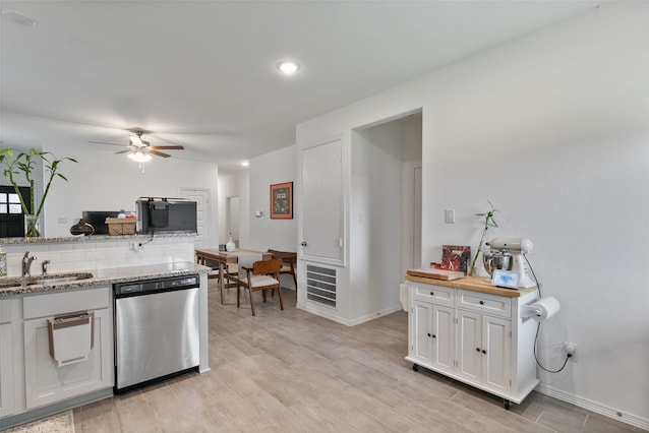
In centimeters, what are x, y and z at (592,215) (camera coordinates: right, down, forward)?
(181, 0, 206)

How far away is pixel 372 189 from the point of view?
3.97m

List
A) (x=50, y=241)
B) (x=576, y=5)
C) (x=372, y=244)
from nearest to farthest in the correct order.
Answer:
(x=576, y=5) → (x=50, y=241) → (x=372, y=244)

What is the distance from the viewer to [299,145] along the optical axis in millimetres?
4463

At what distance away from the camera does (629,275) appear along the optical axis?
76.4 inches

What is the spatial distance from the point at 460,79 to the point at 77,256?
3.57 m

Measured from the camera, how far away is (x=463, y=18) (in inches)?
84.2

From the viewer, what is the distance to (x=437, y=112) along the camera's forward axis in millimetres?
2882

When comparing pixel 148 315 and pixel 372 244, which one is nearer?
pixel 148 315

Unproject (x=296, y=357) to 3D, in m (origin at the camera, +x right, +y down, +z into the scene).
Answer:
(-0.27, 1.34, 2.92)

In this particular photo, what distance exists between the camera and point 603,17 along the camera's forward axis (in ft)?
6.63

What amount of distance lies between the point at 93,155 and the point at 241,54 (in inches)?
205

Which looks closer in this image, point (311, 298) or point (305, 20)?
point (305, 20)

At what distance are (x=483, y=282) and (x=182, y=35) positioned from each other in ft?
9.59

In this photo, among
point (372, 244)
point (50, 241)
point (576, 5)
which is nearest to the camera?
point (576, 5)

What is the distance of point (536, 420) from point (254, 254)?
411cm

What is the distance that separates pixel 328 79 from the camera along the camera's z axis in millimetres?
3069

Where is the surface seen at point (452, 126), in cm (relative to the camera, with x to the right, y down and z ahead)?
(116, -82, 278)

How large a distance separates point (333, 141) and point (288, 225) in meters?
2.31

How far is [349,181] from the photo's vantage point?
12.2 ft

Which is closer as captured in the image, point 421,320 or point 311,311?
point 421,320

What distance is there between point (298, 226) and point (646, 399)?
11.9 ft

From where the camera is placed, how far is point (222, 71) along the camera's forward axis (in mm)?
2878
